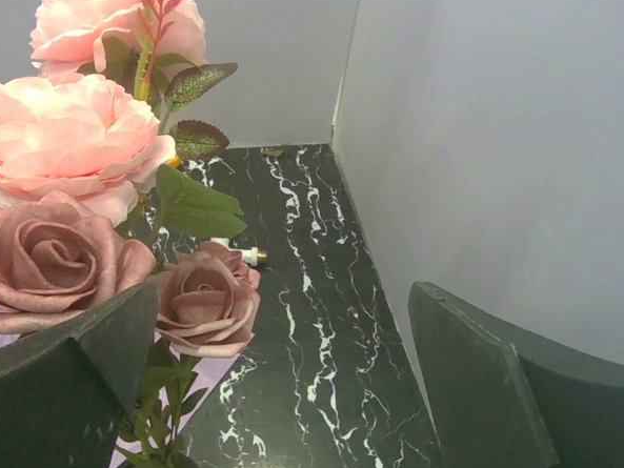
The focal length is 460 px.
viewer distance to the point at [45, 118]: 14.7 cm
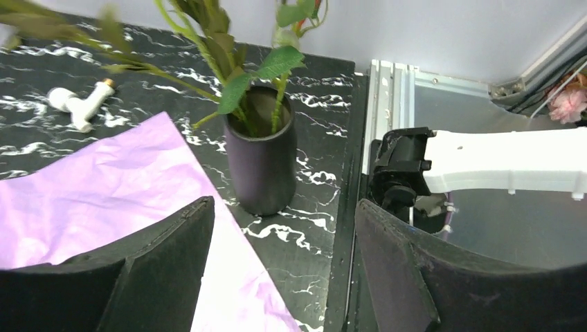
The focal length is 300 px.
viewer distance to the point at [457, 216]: 48.5 cm
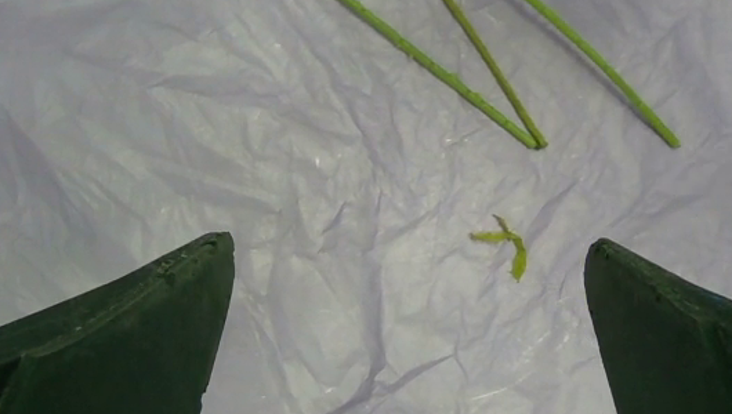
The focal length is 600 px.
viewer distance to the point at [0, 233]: 31.2 cm
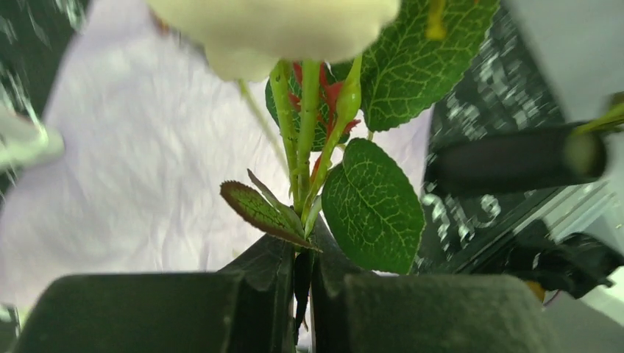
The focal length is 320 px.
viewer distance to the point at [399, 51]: 8.5 cm
